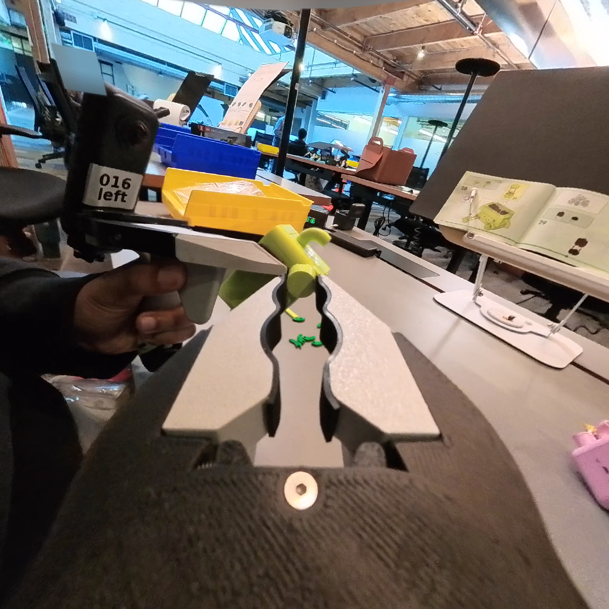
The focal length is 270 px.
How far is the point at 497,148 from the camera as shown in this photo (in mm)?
473

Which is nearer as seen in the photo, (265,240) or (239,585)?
(239,585)

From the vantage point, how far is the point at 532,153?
1.441ft

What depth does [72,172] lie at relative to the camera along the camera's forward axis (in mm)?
190

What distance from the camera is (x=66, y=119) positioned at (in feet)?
5.72

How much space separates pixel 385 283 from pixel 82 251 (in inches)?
19.80

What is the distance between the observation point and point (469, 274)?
2998mm

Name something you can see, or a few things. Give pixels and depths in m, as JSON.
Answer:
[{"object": "stand", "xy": [520, 248], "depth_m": 0.423}, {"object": "lime peg", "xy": [299, 275], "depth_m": 0.141}, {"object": "yellow bin", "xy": [234, 201], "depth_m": 0.544}]

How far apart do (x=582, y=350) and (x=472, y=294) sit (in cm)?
20.4

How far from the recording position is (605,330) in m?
2.55

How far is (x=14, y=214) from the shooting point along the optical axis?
79.9 cm

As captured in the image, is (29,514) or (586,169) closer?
(29,514)

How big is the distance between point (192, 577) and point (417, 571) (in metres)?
0.03

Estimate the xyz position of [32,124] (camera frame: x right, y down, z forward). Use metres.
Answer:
(-3.600, -2.382, 3.563)

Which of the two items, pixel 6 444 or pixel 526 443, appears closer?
pixel 6 444

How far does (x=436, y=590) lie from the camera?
40mm

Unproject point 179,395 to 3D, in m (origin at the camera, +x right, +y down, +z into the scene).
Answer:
(-0.033, 0.024, 0.071)

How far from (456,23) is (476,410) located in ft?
24.01
